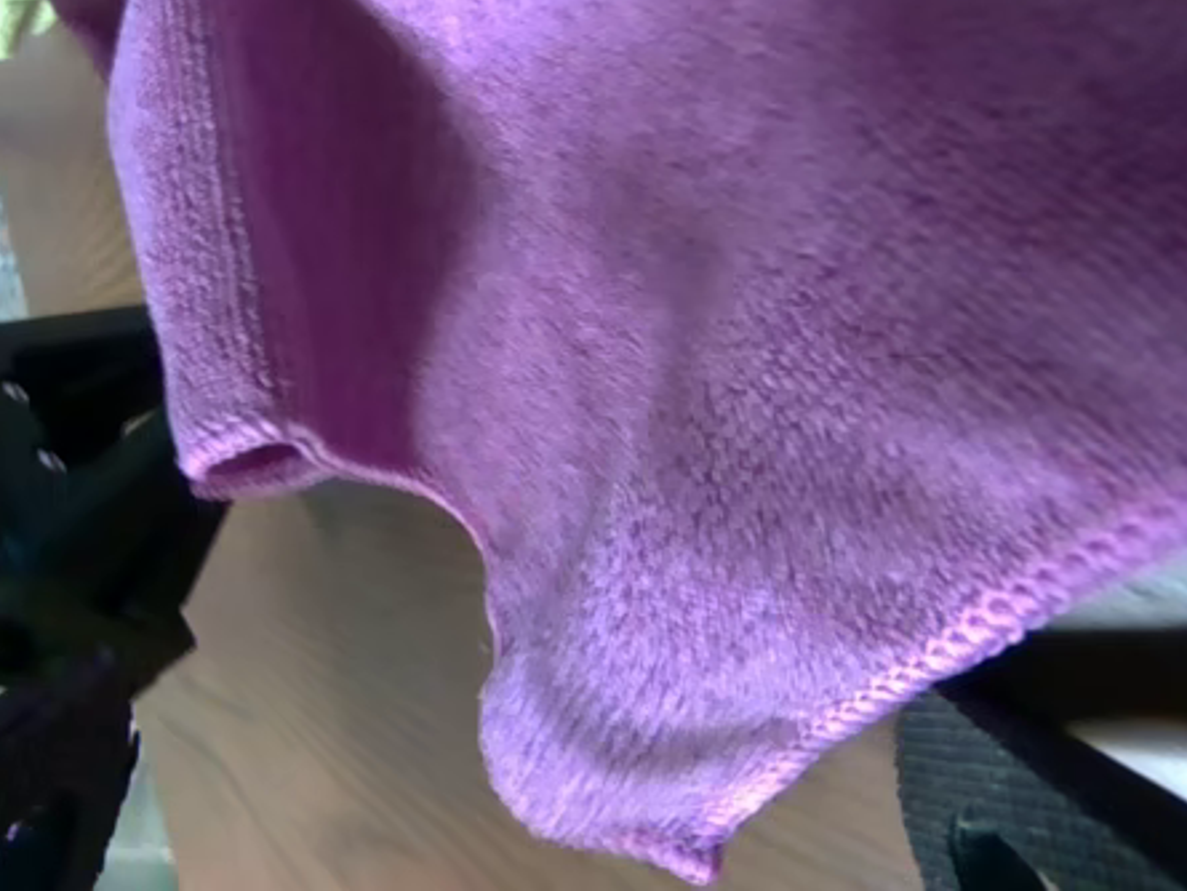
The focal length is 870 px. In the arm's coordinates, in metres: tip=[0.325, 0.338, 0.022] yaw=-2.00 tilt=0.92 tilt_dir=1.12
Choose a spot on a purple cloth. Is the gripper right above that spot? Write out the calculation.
Purple cloth: pixel (790, 254)
Where the gripper would land: (630, 658)
Gap right in the image ≈ 0.003 m
Gap up in the image ≈ 0.047 m
Image right, in the arm's axes = (cos(yaw), sin(yaw)) = (cos(-2.00), sin(-2.00)) = (-0.416, -0.909)
Image up, in the arm's axes = (-sin(yaw), cos(yaw)) = (0.909, -0.416)
Move = gap right · image right + gap up · image up = 0.003 · (-0.416, -0.909) + 0.047 · (0.909, -0.416) = (0.041, -0.022) m
Target = tip + move = (0.325, 0.338) + (0.041, -0.022) = (0.366, 0.316) m
Distance to move = √(0.041² + (-0.022)²) = 0.047 m
Lined up (within 0.02 m)? 0.047 ≥ 0.02, so no
